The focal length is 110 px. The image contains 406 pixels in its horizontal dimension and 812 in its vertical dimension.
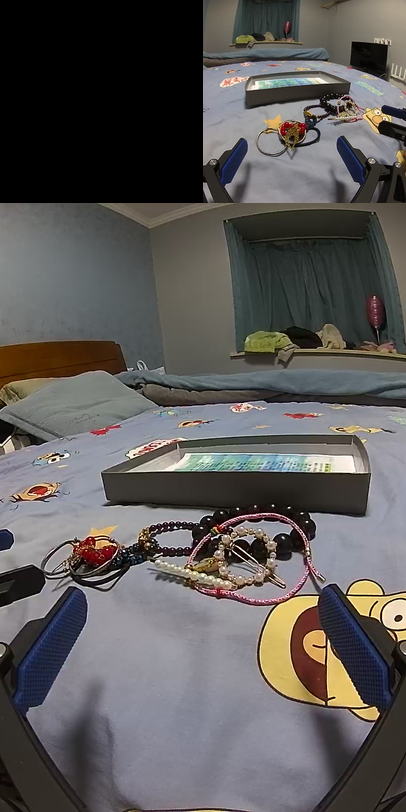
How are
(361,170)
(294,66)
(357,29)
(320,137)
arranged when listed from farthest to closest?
(357,29)
(294,66)
(320,137)
(361,170)

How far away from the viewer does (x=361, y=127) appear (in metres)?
0.19

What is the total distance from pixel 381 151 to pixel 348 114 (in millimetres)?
101

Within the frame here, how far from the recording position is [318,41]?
8.037 feet

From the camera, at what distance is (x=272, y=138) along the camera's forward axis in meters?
0.16

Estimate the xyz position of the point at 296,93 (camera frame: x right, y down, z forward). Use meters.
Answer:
(-0.018, -0.018, 0.257)

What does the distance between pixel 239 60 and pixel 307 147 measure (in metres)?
1.24

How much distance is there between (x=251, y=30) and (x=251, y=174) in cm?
313.8

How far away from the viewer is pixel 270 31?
2442 millimetres

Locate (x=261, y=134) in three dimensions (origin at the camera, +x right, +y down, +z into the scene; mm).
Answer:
(-67, 52, 160)

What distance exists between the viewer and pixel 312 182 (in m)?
0.10

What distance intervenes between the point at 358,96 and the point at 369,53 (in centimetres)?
150.8

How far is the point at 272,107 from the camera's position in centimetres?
22.8

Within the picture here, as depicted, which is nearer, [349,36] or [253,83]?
[253,83]

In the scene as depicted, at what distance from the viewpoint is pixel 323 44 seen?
2545 millimetres

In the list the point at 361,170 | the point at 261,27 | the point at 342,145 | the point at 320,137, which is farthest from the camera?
the point at 261,27

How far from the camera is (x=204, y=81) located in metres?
0.39

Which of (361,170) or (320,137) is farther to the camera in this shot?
(320,137)

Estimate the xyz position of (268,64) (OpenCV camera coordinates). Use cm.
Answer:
(-31.6, -34.0, 91.5)

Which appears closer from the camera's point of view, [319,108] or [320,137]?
[320,137]

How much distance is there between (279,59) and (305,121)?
118.5cm

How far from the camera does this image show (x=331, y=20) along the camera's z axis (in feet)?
7.03

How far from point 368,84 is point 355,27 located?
1894mm
